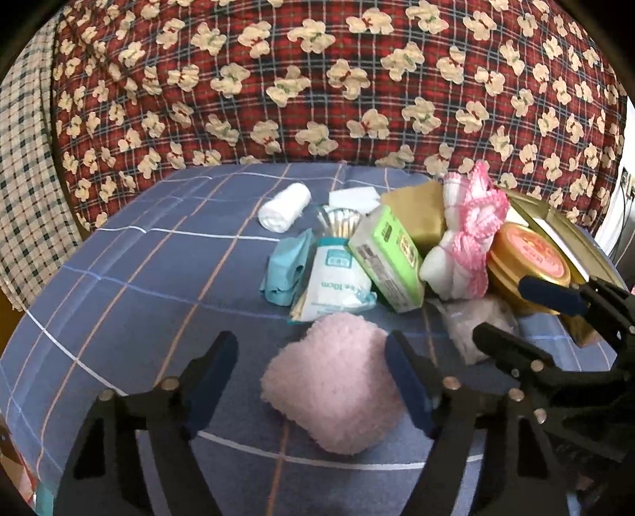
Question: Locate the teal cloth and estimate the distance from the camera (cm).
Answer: (286, 270), 17.1 centimeters

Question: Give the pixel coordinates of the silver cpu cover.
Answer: silver cpu cover not visible

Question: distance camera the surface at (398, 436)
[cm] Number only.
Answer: 10.4

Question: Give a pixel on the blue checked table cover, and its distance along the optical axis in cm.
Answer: (131, 286), 18.5 centimeters

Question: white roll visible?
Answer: yes

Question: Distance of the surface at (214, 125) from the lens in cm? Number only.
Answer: 39.1

